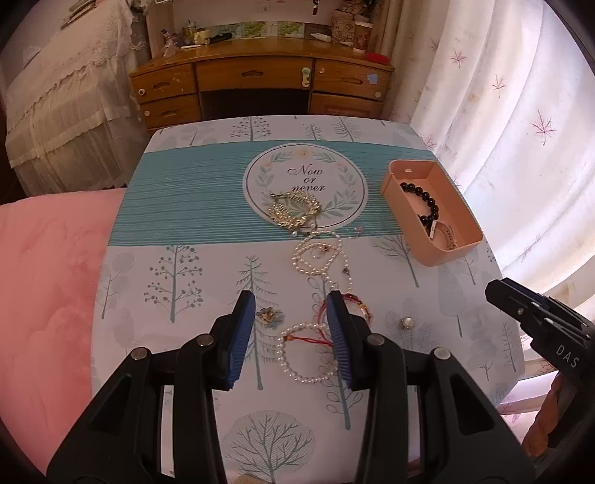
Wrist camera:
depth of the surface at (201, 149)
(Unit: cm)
around 41.0 cm
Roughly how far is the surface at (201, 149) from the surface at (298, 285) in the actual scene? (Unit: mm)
around 327 mm
